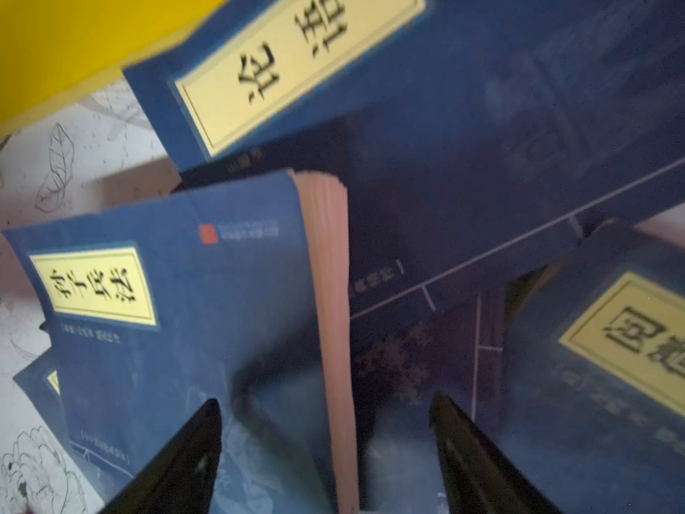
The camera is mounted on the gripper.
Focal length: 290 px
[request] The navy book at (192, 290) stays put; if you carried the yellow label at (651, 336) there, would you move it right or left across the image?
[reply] left
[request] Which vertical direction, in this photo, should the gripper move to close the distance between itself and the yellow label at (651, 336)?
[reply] up
